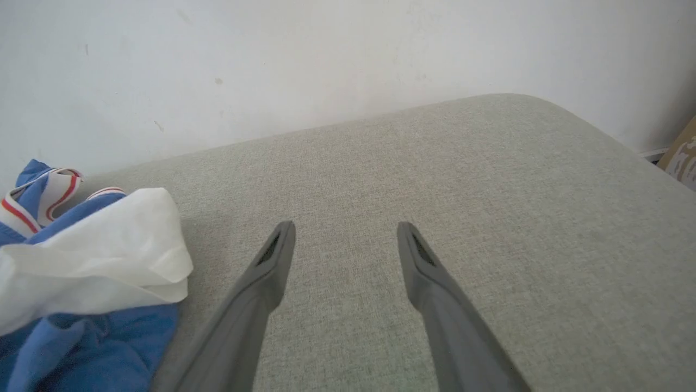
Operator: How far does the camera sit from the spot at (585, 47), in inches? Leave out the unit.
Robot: 17
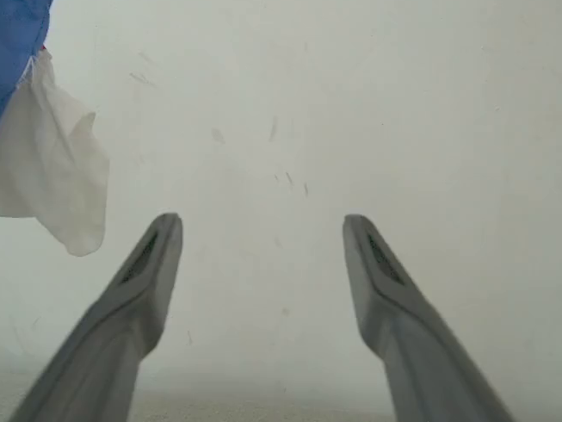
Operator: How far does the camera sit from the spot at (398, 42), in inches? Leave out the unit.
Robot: 16
